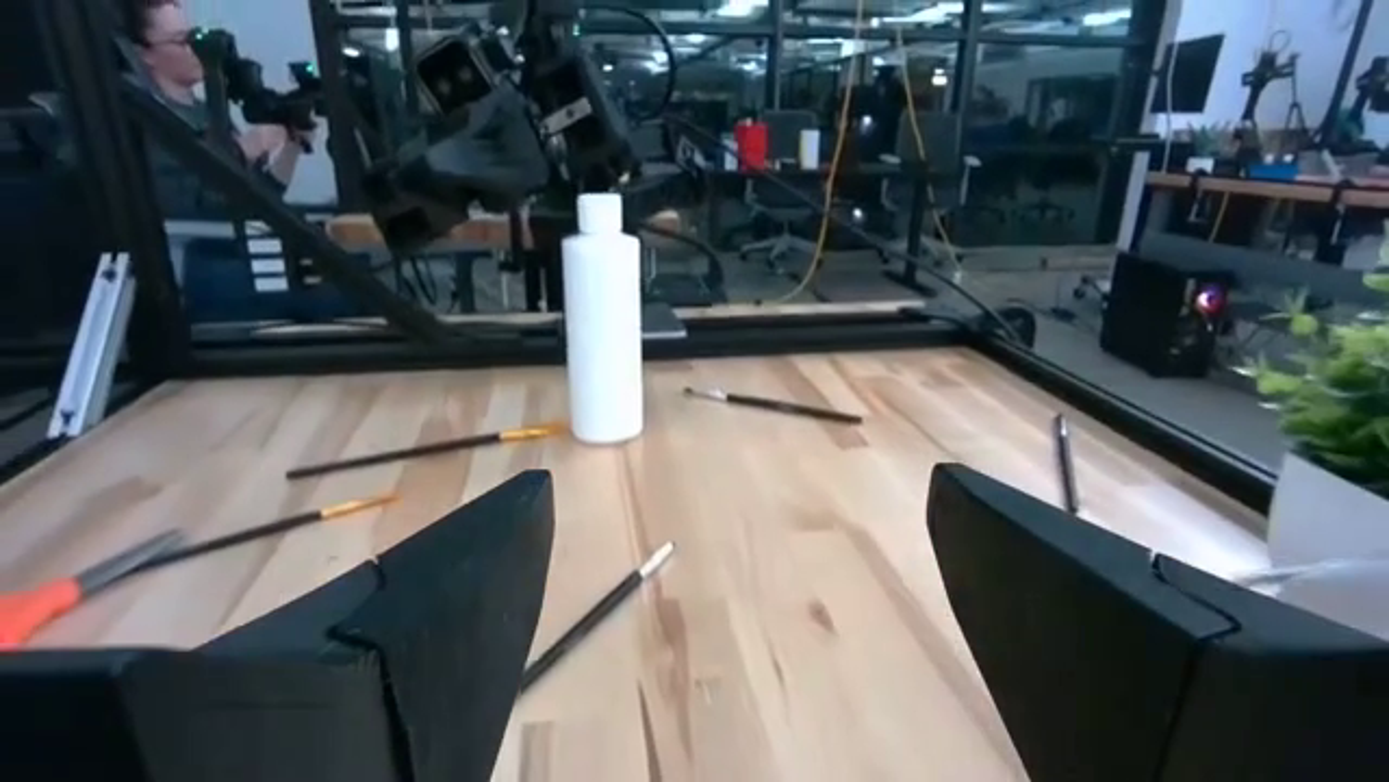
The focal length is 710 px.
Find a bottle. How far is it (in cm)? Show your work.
Pixel: (600, 253)
Edge pixels: (598, 193), (607, 441)
Size in the image = √((607 - 598)² + (441 - 193)²) = 248 px
Actual size ≈ 16.0 cm
Distance from the camera = focal length · actual size / size in the image = 710 · 16.0 / 248 = 45.8 cm
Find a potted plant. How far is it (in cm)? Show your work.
Pixel: (1329, 513)
Edge pixels: (1319, 320), (1319, 561)
Size in the image = 561 - 320 = 241 px
Actual size ≈ 10.3 cm
Distance from the camera = focal length · actual size / size in the image = 710 · 10.3 / 241 = 30.3 cm
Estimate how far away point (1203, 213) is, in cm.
319.5
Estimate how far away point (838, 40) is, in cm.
443.1
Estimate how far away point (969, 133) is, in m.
4.610
